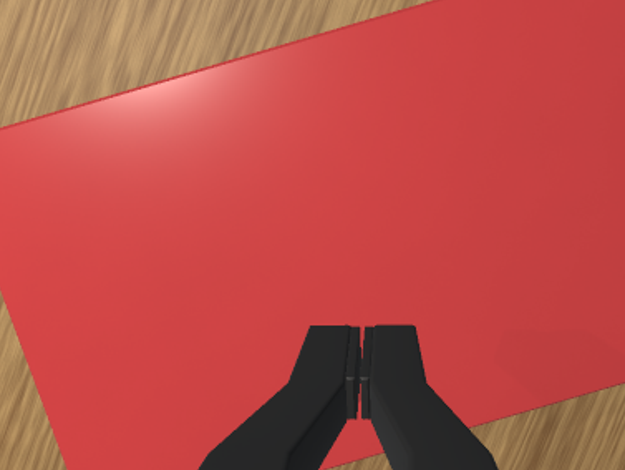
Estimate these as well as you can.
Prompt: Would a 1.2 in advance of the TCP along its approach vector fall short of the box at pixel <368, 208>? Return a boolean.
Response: True

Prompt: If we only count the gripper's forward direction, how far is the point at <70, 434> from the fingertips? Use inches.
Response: 1.1

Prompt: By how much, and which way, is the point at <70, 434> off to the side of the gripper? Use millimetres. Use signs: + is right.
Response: -84

